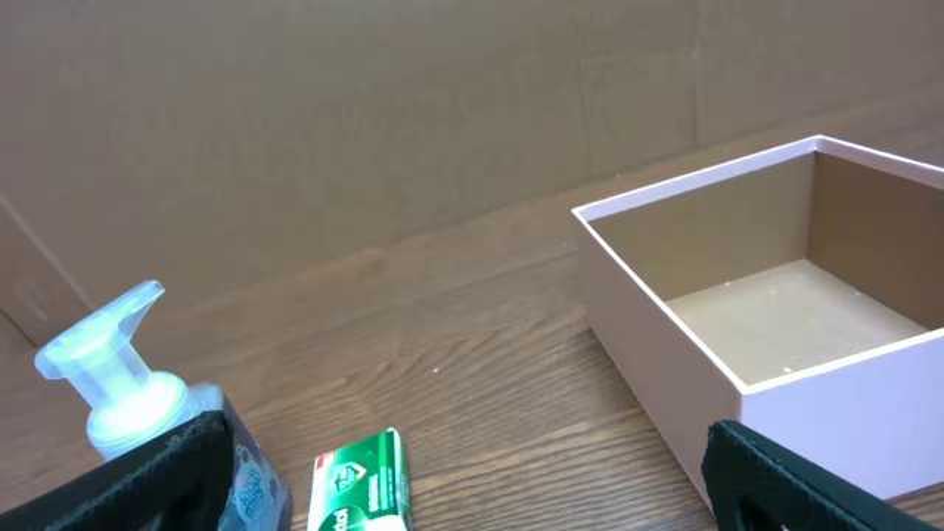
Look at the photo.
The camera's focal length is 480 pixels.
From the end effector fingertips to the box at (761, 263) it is 37cm.
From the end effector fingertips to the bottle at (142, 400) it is 20cm.
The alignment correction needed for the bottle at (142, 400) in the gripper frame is 15cm left and 8cm down.
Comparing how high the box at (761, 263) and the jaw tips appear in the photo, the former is higher.
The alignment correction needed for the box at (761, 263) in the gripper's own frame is 23cm right and 9cm down.
